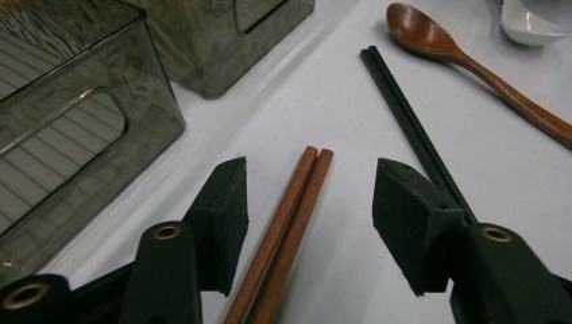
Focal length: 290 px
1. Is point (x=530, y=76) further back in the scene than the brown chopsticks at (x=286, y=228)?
yes
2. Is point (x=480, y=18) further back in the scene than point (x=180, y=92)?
yes
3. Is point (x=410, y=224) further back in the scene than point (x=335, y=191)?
no
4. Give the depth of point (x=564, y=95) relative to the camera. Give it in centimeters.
The camera is 21.3 cm from point (x=564, y=95).
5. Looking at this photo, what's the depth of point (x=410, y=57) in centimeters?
Close to 23.7 cm.
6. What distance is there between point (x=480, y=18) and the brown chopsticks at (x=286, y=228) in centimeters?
My estimate is 27.6 cm.
